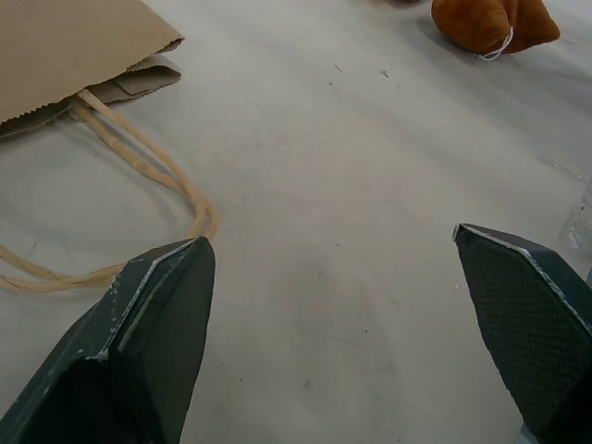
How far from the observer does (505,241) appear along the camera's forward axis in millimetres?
79

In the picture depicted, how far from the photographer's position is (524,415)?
0.230 ft

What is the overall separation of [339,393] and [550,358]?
0.069 metres

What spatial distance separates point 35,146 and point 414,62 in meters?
0.253

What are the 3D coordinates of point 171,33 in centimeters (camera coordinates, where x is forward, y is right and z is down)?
(19.0, -6.6, -10.0)

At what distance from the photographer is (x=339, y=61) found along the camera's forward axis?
25.0 centimetres

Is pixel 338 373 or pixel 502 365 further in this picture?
pixel 338 373

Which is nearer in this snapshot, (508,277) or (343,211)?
(508,277)

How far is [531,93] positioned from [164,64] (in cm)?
27.6

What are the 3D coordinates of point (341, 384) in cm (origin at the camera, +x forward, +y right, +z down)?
(11.9, 1.5, 5.2)

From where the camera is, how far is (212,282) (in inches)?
3.77

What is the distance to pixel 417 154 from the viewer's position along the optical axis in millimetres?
205

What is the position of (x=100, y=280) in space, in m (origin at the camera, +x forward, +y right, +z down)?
(0.117, -0.063, 0.018)

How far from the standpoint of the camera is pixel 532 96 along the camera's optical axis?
0.287 metres

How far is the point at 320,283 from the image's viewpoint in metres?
0.140

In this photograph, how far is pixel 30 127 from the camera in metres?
0.146

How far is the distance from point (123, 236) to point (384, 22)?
286 mm

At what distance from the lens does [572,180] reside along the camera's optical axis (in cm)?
22.8

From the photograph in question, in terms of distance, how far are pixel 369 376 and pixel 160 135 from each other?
0.434 feet

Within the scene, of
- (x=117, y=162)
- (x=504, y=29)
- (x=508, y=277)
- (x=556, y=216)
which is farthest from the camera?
(x=504, y=29)

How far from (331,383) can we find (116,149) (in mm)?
125

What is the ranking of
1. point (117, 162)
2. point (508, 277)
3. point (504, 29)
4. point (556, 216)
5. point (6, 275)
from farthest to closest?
point (504, 29), point (556, 216), point (117, 162), point (6, 275), point (508, 277)

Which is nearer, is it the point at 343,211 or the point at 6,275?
the point at 6,275
